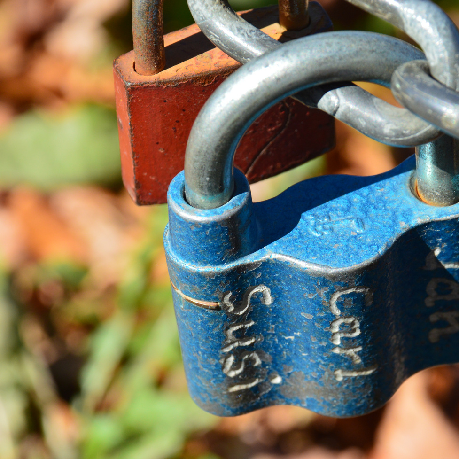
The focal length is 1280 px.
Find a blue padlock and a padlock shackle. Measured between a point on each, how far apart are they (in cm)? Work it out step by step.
Blue padlock: at (319, 268), depth: about 17.5 cm
Padlock shackle: at (271, 91), depth: about 15.7 cm
Gap in the image plane: about 2.3 cm
Depth gap = 17.5 - 15.7 = 1.8 cm
Straight-line distance = sqrt(gap in the image plane^2 + depth gap^2) = sqrt(2.3^2 + 1.8^2) = 2.9 cm
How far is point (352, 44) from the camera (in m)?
0.155
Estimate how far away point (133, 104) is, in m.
0.203
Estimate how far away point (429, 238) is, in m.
0.183
